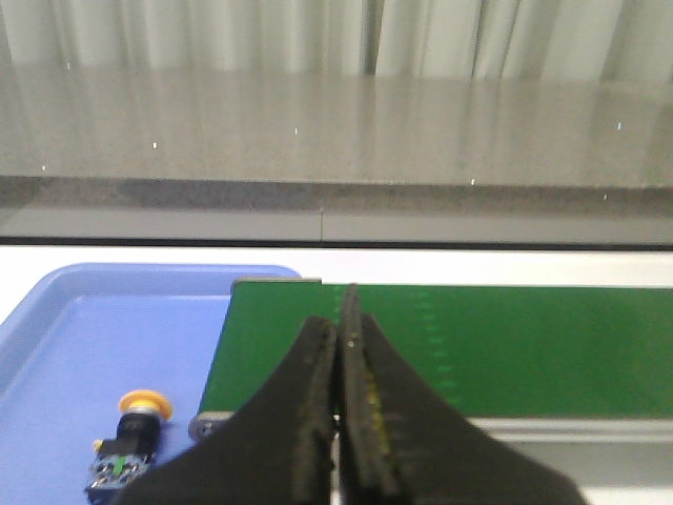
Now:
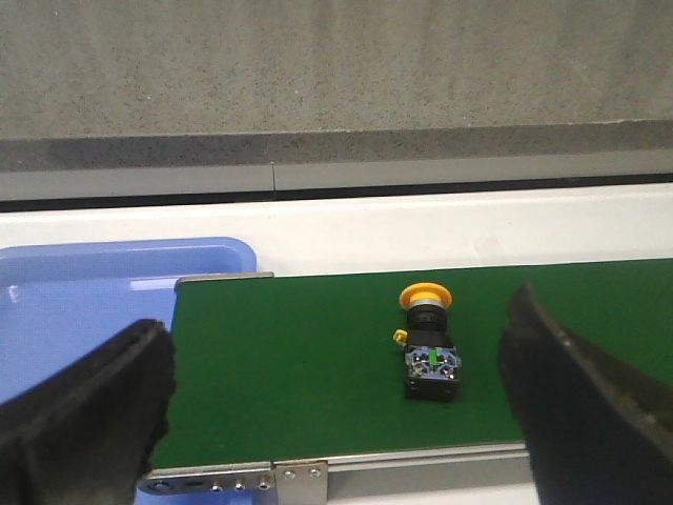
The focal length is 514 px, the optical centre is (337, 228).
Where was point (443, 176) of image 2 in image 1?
[479, 234]
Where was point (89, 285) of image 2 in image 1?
[148, 301]
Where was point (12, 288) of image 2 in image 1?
[78, 299]
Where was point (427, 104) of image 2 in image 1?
[463, 169]
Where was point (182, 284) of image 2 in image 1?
[237, 284]
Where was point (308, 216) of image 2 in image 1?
[351, 263]
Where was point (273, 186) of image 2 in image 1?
[321, 236]
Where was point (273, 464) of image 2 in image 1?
hidden
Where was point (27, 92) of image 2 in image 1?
[118, 148]
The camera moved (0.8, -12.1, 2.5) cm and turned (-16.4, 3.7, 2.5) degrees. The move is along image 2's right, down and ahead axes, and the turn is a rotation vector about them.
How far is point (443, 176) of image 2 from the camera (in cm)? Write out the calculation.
Same point in image 1: (479, 234)
Lens distortion: small
Corrected for the turn = (479, 234) rotated by (16.4, -3.7, -2.5) degrees = (445, 79)
Parallax in y = 79 - 176 = -97 px
Pixels from centre = 79 - 228 = -149 px
Depth = (focal length * move down - pixels from centre * move ahead) / parallax = (514 * (-12.1) - (-149) * 2.5) / (-97) = (-6219.4 - (-372.5)) / (-97) = -5846.9 / (-97) = 60.3 cm
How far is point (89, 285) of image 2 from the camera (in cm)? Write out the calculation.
Same point in image 1: (148, 301)
Lens distortion: small
Corrected for the turn = (148, 301) rotated by (16.4, -3.7, -2.5) degrees = (110, 162)
Parallax in y = 162 - 285 = -123 px
Pixels from centre = 162 - 228 = -66 px
Depth = (focal length * move down - pixels from centre * move ahead) / parallax = (514 * (-12.1) - (-66) * 2.5) / (-123) = (-6219.4 - (-165)) / (-123) = -6054.4 / (-123) = 49.2 cm
